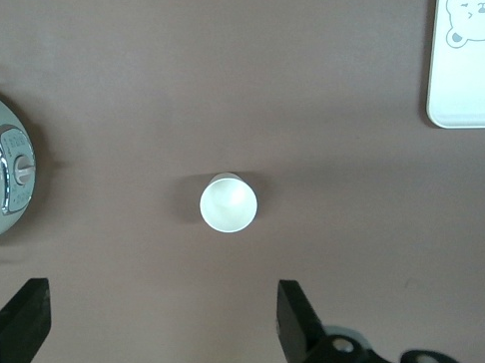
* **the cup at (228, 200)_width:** 7 centimetres.
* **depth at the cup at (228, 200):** 52 centimetres.
